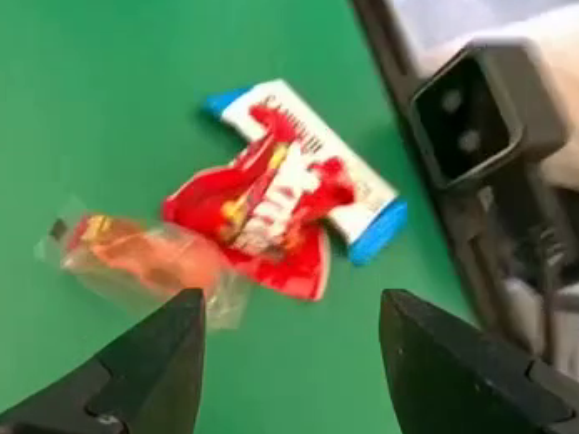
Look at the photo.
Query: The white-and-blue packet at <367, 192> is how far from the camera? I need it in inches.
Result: 8.6
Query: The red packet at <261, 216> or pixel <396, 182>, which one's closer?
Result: red packet at <261, 216>
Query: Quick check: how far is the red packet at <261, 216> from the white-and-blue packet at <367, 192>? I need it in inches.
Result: 2.5
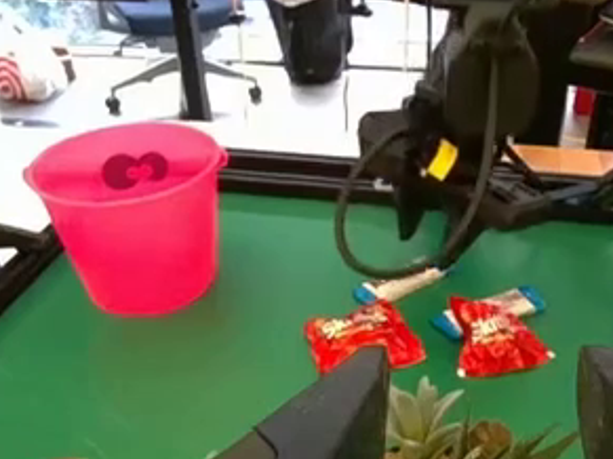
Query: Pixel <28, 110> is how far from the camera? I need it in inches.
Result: 127.5
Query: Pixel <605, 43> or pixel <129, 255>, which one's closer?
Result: pixel <129, 255>
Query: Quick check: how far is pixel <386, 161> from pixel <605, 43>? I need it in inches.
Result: 23.8
